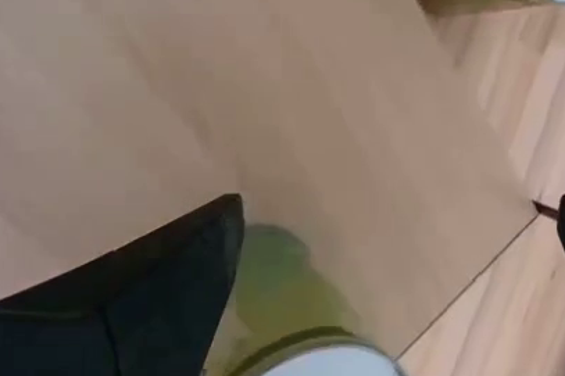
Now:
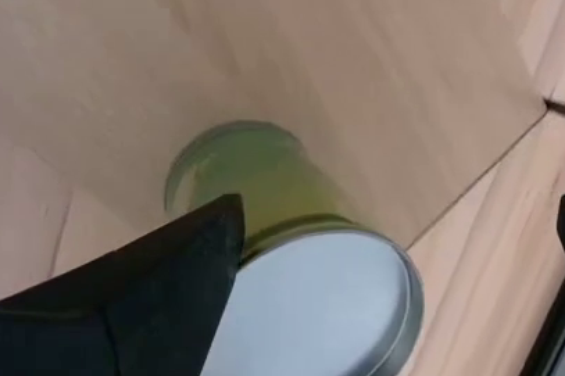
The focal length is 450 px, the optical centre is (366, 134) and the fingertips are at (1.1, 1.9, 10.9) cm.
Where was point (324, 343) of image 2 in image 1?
out of view
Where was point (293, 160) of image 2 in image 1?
[298, 268]
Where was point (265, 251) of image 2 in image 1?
[267, 369]
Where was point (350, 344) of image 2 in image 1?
out of view
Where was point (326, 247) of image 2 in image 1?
[325, 362]
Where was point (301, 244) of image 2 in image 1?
[301, 361]
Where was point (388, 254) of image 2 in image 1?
[383, 366]
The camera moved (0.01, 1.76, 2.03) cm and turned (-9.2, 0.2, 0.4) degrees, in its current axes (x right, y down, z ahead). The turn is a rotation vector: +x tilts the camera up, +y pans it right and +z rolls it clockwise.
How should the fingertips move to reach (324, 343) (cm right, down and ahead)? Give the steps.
Same point in image 1: out of view, so can't triangulate
Depth ≈ 11.9 cm
Right of the camera = (x - centre x) * depth / focal length = (324 - 366) * 11.9 / 450 = -1.1 cm
Down from the camera = (y - centre y) * depth / focal length = (343 - 134) * 11.9 / 450 = 5.5 cm
Offset = (right, down, depth) - fingertips = (-1.1, 5.5, 11.9) - (1.1, 1.9, 10.9) = (-2.2, 3.6, 1.0) cm
Would closing now pinch that exact spot? no
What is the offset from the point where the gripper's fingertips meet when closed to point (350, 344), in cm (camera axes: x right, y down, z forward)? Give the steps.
Same point in image 1: out of view, so can't triangulate
Depth ≈ 12.3 cm
Right of the camera = (x - centre x) * depth / focal length = (350 - 366) * 12.3 / 450 = -0.4 cm
Down from the camera = (y - centre y) * depth / focal length = (344 - 134) * 12.3 / 450 = 5.7 cm
Offset = (right, down, depth) - fingertips = (-0.4, 5.7, 12.3) - (1.1, 1.9, 10.9) = (-1.5, 3.8, 1.4) cm
Would closing now pinch that exact spot? no
